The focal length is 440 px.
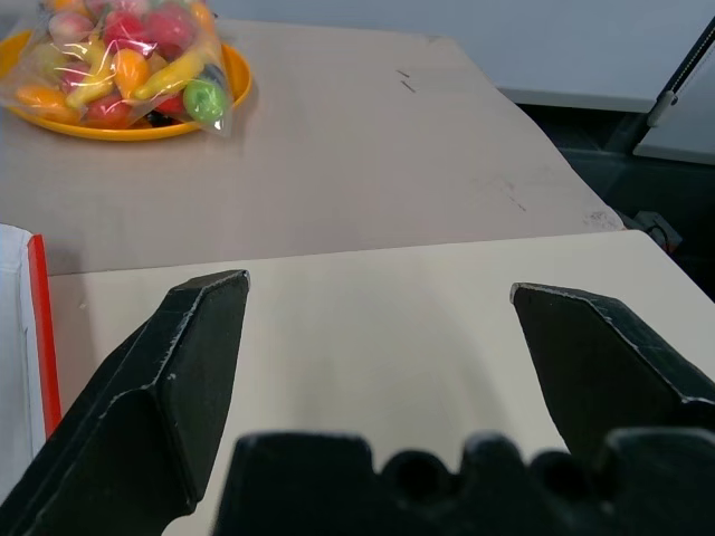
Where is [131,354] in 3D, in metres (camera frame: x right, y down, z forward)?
(-0.032, 0.013, 0.063)

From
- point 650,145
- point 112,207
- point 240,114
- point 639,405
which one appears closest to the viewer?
point 639,405

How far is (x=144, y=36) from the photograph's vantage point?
0.301 meters

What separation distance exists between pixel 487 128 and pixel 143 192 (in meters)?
0.315

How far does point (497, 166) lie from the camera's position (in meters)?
0.381

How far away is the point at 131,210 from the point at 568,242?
0.988ft

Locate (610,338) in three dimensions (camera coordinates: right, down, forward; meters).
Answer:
(0.041, 0.012, 0.070)

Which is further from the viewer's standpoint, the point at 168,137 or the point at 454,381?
the point at 168,137

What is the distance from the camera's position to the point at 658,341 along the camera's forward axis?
0.219 feet

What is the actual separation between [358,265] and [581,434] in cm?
19.6

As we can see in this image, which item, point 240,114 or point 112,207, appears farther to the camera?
point 240,114

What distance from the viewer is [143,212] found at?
265 mm

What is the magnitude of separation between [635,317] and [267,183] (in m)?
0.263

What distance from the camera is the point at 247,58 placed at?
0.426 m

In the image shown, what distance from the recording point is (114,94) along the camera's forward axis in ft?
0.923

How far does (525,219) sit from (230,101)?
24.5cm

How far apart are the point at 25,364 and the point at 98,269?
0.209 ft

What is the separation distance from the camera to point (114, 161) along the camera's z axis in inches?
11.46

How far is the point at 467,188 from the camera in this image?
351mm

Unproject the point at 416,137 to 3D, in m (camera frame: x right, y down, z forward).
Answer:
(0.055, -0.112, 0.389)

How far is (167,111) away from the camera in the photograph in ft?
1.000

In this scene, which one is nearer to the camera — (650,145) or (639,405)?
(639,405)

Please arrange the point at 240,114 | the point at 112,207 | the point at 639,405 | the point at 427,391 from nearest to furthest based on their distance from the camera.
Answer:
1. the point at 639,405
2. the point at 427,391
3. the point at 112,207
4. the point at 240,114
